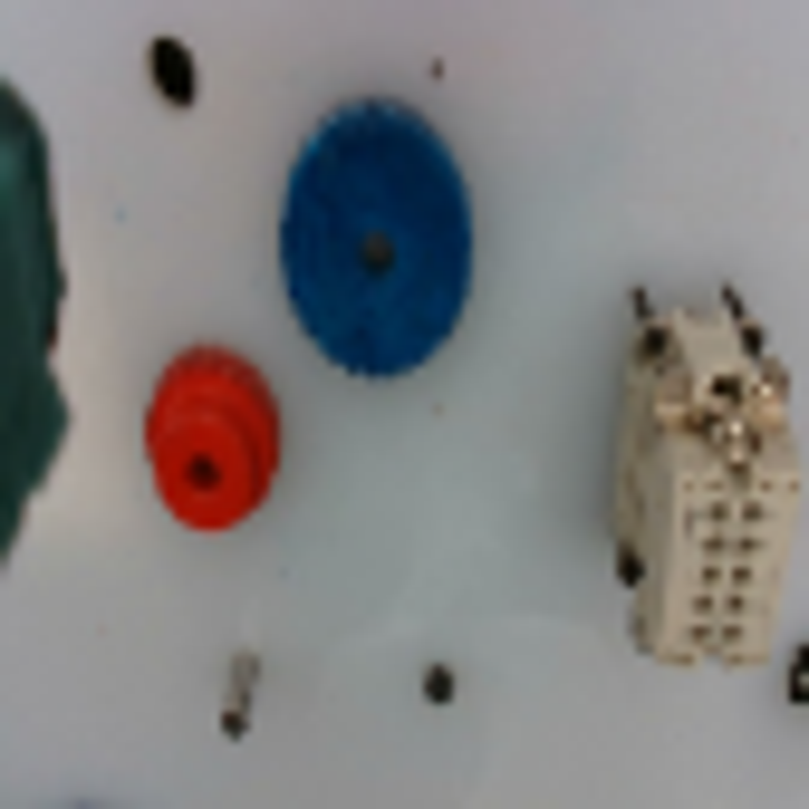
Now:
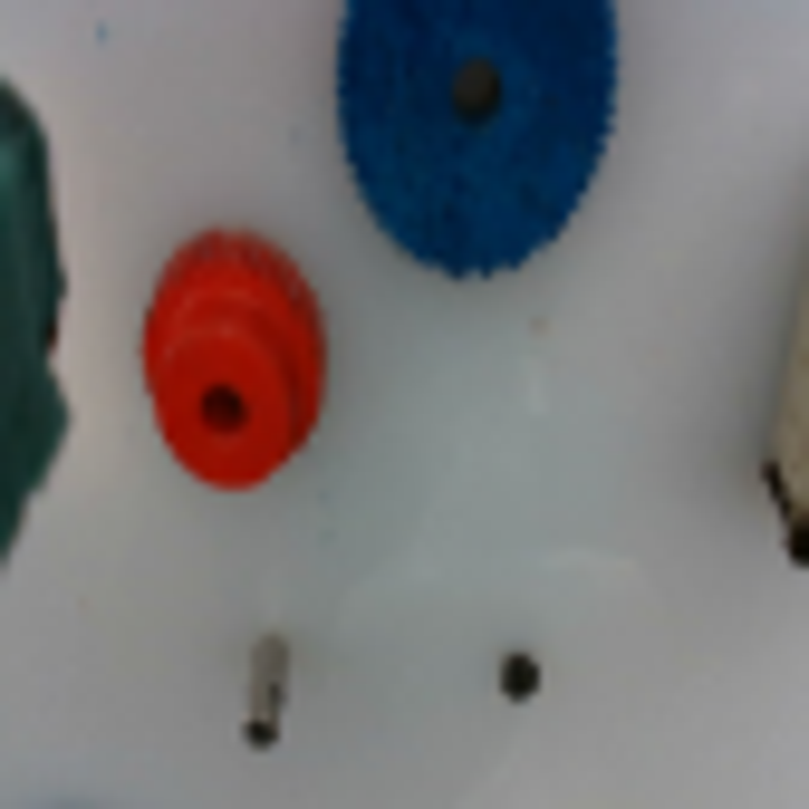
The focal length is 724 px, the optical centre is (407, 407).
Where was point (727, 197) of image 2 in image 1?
out of view
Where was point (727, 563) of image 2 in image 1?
out of view
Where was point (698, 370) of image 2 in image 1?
out of view
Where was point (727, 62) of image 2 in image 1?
out of view
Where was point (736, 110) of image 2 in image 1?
out of view
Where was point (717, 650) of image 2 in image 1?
out of view
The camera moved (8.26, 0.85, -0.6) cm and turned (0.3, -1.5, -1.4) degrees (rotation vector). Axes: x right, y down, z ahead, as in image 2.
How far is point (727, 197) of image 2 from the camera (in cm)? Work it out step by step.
In image 1: out of view, so can't triangulate
Depth by eye ~ 24.5 cm
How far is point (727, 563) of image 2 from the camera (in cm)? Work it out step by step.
In image 1: out of view, so can't triangulate
Depth by eye ~ 28.9 cm
